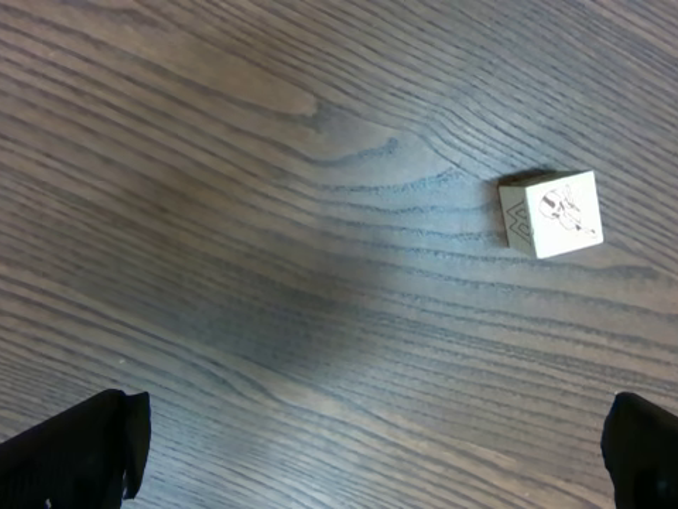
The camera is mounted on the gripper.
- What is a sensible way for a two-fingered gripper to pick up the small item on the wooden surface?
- Grip it gently by two opposite sides
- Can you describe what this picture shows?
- A small whitish block with a dark printed drawing sits on a brown wood-grain surface, with black gripper fingers at the lower corners.
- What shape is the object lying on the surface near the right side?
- A cube
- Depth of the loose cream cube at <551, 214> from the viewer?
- Close to 18.4 cm.
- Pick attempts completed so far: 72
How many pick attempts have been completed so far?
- 72 pick attempts have been completed so far.
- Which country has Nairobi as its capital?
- Kenya
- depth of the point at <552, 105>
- The camera is 20.8 cm from the point at <552, 105>.
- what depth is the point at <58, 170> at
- Close to 20.2 cm.
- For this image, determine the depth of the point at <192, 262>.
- About 21.0 cm.
